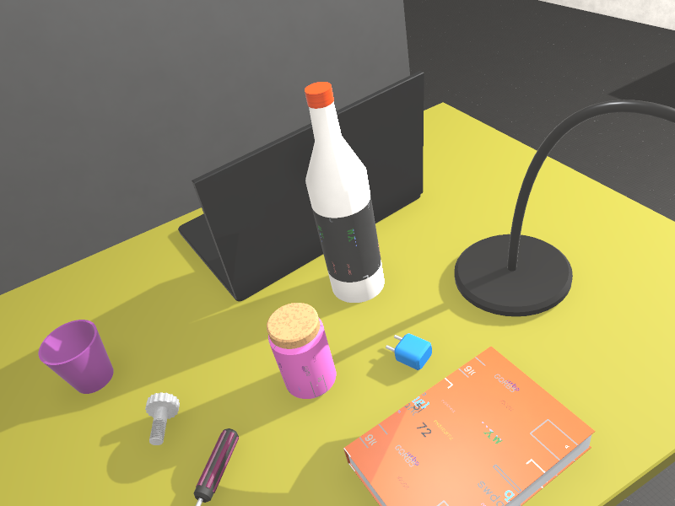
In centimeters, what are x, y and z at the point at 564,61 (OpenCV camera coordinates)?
(129.6, -109.4, 321.6)

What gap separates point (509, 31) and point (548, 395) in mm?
3594

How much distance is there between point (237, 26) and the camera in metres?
1.032

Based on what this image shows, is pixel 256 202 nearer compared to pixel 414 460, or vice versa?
pixel 414 460

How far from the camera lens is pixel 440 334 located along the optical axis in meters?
0.713

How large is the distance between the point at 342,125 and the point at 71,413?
0.512 meters

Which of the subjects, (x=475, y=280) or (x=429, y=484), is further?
(x=475, y=280)

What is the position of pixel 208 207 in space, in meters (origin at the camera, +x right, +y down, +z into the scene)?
(-0.158, -0.056, 0.688)

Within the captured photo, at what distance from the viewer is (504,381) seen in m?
0.609

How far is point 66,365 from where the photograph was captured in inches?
27.01

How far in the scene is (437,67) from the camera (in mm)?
3447

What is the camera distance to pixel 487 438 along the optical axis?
0.563m

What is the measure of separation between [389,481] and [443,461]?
0.186 feet

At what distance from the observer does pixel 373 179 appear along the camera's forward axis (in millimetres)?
840

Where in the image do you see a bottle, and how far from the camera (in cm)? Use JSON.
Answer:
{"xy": [342, 204], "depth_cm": 67.2}

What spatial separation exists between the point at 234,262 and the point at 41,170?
476mm

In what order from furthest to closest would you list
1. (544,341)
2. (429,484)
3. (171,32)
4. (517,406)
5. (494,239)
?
(171,32) → (494,239) → (544,341) → (517,406) → (429,484)

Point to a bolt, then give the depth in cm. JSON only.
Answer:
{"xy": [160, 413], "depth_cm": 66.2}

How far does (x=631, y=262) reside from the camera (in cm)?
74.9
